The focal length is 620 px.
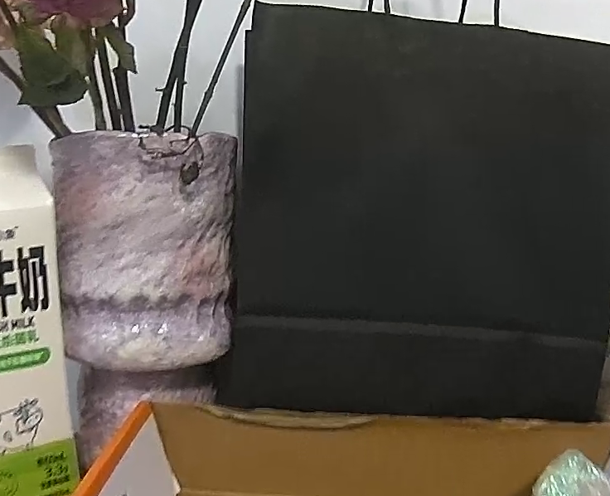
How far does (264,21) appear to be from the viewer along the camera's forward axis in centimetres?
37.0

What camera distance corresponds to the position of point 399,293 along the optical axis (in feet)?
1.269

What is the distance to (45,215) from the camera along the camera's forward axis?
0.339m

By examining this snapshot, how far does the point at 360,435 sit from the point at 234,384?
87 millimetres

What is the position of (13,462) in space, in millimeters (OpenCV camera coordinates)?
(-180, 127, 334)

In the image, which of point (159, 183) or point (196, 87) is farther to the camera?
point (196, 87)

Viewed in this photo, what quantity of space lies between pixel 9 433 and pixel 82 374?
0.074 meters

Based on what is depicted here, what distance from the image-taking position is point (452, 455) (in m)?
0.377

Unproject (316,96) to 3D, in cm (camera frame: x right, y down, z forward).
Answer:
(0.8, -9.4, 37.5)

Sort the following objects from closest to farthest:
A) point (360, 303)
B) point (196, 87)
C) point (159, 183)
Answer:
1. point (159, 183)
2. point (360, 303)
3. point (196, 87)

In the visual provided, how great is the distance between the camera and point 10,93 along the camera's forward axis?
1.529 feet

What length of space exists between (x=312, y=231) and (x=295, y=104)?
7.9 cm

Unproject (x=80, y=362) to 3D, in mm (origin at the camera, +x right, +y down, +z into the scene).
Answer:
(-141, 69, 367)

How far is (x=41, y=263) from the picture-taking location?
0.339m

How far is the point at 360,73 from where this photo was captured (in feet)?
1.229

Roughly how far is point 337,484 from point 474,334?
0.132m

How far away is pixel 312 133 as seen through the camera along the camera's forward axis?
37.7cm

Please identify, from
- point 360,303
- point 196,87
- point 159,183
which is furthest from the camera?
point 196,87

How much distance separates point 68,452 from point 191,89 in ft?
0.914

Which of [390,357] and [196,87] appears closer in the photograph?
[390,357]

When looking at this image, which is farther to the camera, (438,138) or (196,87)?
(196,87)

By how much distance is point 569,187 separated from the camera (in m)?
0.375

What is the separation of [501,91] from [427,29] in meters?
0.060
